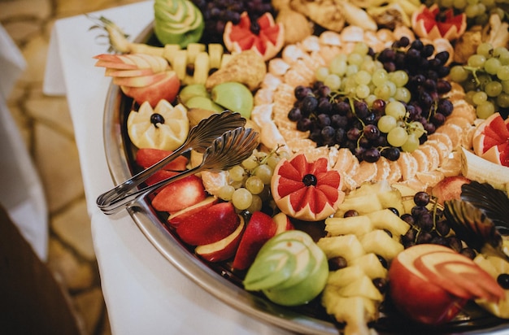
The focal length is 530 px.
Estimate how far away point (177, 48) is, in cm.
76.0
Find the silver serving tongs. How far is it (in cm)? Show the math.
Position in the image: (211, 161)
Opposite edges: (99, 206), (258, 135)
Apparent span = √((258 - 99)² + (206 - 135)²) = 174 px
Real span ≈ 19.5 cm
Depth = focal length · real span / apparent span = 530 · 19.5 / 174 = 59.4 cm
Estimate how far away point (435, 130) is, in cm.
69.1
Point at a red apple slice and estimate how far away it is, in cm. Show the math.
Position in the image: (209, 224)
Opposite edges: (180, 236), (236, 214)
Apparent span = √((236 - 180)² + (236 - 214)²) = 60 px
Real span ≈ 6.6 cm
Depth = focal length · real span / apparent span = 530 · 6.6 / 60 = 58.3 cm
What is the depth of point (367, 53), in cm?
76.2
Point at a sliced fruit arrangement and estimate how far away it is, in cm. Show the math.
Position in the image: (437, 283)
Opposite edges: (389, 280), (503, 290)
Apparent span = √((503 - 389)² + (290 - 280)²) = 114 px
Real span ≈ 10.6 cm
Depth = focal length · real span / apparent span = 530 · 10.6 / 114 = 49.3 cm
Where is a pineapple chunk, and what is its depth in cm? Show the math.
Position in the image: (349, 225)
Opposite edges: (325, 226), (372, 225)
Apparent span = √((372 - 325)² + (226 - 225)²) = 47 px
Real span ≈ 5.0 cm
Depth = focal length · real span / apparent span = 530 · 5.0 / 47 = 56.4 cm
